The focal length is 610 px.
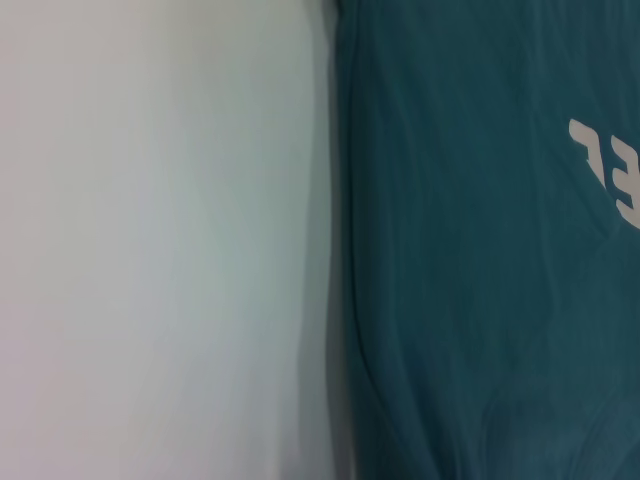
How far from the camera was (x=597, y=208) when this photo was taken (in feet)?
1.06

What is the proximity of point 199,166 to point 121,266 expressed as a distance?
0.04 m

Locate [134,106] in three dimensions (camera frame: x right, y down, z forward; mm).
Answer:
(-54, -41, 184)

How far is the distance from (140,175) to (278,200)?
48mm

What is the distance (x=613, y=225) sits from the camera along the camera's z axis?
32.9 centimetres

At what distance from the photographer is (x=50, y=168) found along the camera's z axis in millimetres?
166

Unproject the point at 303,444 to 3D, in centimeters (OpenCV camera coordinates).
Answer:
(-0.3, 6.4, 19.6)

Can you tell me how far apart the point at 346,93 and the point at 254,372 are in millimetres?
112

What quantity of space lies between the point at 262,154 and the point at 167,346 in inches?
2.86

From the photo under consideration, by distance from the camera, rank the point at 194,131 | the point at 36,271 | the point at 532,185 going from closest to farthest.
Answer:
the point at 36,271 < the point at 194,131 < the point at 532,185

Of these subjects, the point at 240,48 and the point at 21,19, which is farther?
the point at 240,48

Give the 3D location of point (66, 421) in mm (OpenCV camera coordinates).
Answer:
(-63, 45, 156)

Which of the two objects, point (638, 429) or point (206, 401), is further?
point (638, 429)

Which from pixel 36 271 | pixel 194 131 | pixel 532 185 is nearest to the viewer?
pixel 36 271

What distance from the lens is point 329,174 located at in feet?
0.73

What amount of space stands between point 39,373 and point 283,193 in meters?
0.10

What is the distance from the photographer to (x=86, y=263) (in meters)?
0.17

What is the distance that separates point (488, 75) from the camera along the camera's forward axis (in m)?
0.29

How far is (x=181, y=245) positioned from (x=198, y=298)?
0.02 m

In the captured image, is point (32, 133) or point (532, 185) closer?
point (32, 133)

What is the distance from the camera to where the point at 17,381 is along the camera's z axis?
0.15 metres

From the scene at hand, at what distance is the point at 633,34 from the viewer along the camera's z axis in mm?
392

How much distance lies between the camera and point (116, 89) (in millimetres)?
182
